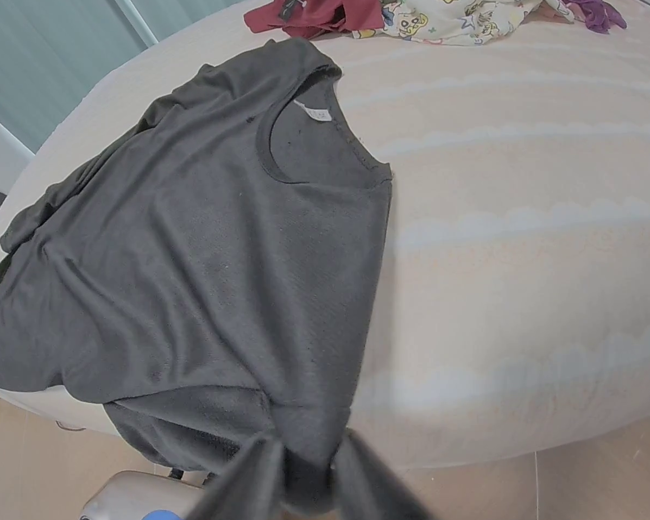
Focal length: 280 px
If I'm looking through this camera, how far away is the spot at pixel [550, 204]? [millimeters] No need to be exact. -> It's about 132 mm away.
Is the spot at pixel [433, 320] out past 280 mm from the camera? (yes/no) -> no
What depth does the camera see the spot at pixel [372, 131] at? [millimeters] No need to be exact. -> 197 mm, roughly.
